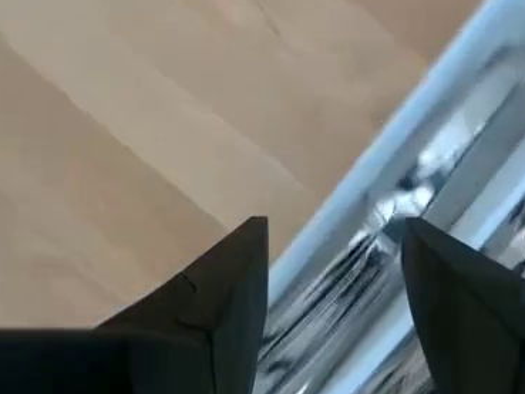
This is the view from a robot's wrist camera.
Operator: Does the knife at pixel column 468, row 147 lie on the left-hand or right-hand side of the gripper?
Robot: Right.
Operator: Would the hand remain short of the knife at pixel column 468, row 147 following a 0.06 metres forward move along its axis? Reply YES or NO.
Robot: YES.
